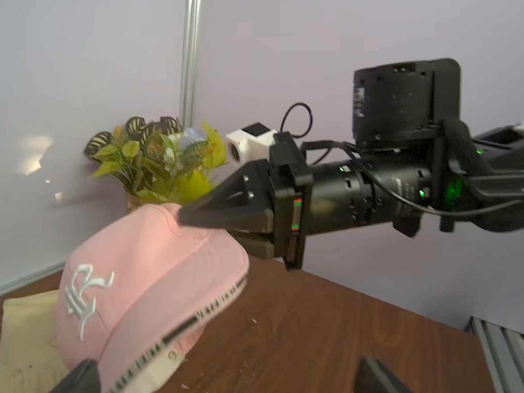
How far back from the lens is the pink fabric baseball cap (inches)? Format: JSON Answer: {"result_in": 7.1}
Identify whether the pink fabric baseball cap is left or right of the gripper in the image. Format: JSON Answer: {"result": "left"}
